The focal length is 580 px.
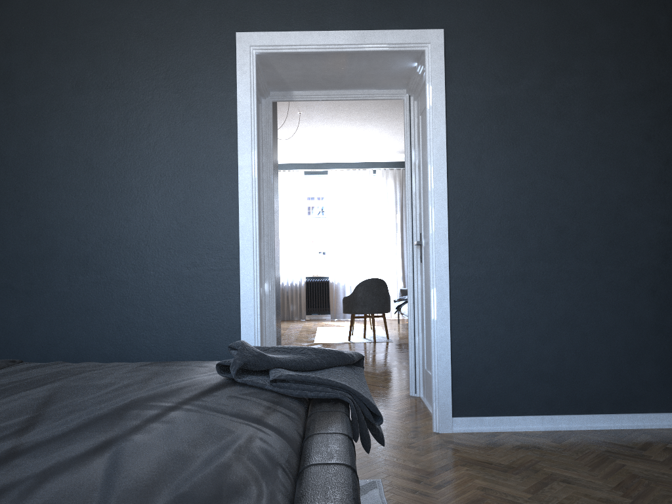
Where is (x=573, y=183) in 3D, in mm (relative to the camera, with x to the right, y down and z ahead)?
(1351, -444, 3315)

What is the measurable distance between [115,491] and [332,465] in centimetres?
39

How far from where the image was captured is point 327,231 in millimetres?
11187

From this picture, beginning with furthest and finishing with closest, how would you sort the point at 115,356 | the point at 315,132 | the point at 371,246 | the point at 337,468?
the point at 371,246, the point at 315,132, the point at 115,356, the point at 337,468

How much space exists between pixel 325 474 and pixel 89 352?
263cm

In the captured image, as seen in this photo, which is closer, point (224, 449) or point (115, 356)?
point (224, 449)

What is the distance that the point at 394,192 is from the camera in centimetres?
1082

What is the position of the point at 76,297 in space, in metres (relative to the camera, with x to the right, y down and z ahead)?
(-1.46, 0.20, 3.28)

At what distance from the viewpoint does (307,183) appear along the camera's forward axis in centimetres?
1120

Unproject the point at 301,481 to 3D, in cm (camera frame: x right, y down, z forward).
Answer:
(-6, 39, 103)

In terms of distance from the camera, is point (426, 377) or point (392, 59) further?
point (426, 377)

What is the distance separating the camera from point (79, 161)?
3.30 metres

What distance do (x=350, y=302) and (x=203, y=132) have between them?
440cm

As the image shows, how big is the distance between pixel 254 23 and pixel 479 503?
2723 millimetres

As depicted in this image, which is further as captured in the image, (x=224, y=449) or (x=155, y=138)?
(x=155, y=138)

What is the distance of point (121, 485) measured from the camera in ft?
2.99

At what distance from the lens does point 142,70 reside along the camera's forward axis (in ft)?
10.8

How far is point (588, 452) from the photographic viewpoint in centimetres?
288

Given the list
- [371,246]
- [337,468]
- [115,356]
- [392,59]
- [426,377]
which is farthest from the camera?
[371,246]

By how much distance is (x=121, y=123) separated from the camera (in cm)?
330

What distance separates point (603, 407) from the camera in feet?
10.8

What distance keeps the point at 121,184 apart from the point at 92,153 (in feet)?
0.79
